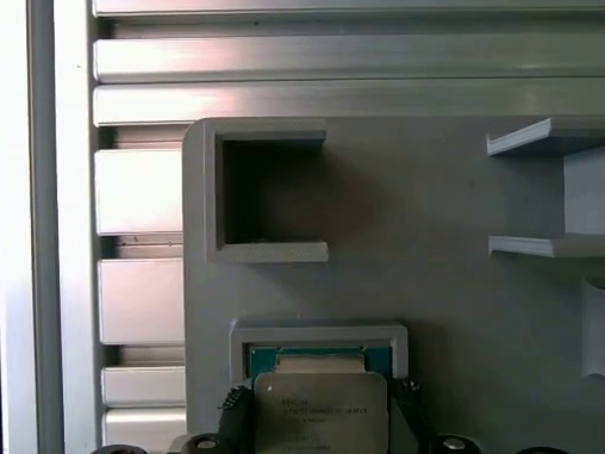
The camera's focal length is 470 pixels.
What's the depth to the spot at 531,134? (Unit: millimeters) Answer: About 138 mm.
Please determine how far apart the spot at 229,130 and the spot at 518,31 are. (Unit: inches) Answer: About 4.7 in.
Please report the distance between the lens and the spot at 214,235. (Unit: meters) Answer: About 0.126 m.
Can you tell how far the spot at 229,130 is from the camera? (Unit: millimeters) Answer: About 128 mm.
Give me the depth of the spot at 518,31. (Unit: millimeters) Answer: About 174 mm.
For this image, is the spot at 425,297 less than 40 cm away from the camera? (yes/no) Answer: Yes.
